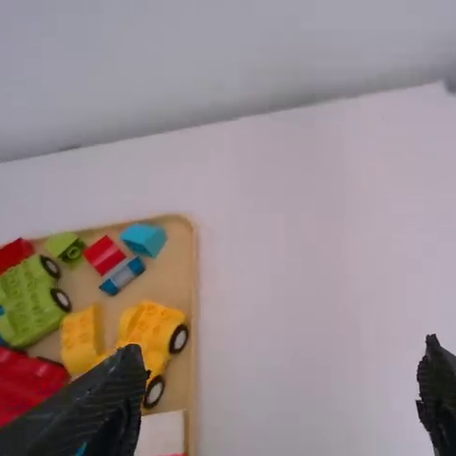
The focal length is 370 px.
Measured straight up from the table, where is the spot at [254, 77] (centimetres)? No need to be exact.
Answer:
4 centimeters
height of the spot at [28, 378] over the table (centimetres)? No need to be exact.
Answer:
3 centimeters
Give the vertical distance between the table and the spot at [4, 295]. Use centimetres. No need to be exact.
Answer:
3 centimeters
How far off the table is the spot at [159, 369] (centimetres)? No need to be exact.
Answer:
2 centimeters
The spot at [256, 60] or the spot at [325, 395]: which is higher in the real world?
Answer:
the spot at [256, 60]
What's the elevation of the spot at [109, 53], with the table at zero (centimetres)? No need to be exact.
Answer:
11 centimeters
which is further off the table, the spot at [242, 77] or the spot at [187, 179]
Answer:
the spot at [242, 77]
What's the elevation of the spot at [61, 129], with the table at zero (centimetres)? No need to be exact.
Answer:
2 centimeters
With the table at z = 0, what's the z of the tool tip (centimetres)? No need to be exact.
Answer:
24 centimeters
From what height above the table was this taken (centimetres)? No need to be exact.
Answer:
34 centimeters
